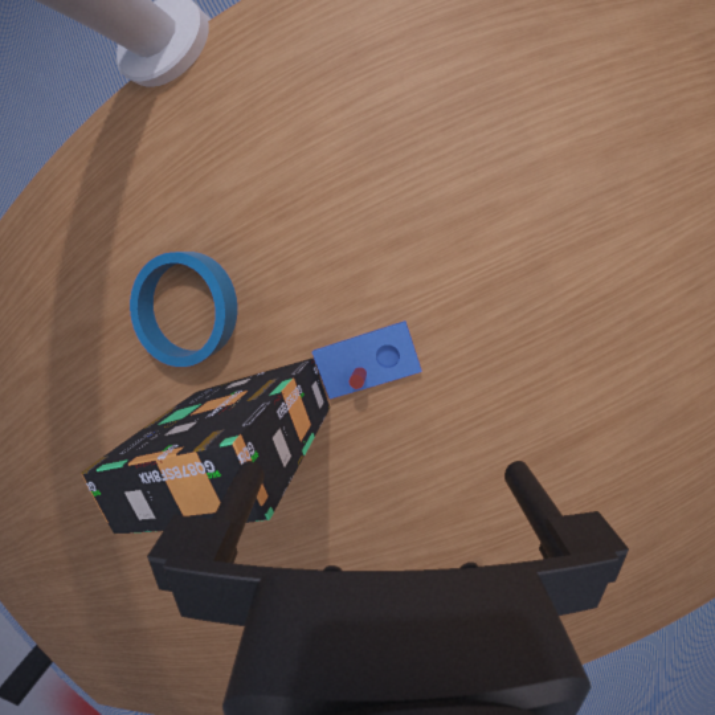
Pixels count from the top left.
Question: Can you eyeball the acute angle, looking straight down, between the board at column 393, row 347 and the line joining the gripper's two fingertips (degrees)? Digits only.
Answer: 20

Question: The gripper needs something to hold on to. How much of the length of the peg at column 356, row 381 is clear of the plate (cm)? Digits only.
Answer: 2.0

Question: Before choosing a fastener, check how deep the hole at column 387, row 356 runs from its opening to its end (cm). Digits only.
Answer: 0.7

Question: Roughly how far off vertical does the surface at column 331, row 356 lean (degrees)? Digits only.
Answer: 90

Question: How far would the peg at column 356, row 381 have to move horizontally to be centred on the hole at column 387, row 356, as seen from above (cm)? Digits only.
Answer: 2.5

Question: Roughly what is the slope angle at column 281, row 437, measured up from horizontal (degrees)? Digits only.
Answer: 90

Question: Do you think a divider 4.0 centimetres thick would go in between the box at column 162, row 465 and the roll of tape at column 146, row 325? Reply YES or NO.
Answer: NO

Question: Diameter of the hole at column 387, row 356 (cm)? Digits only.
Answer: 1.8

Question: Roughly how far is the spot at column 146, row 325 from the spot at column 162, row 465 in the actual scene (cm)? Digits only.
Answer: 17.8

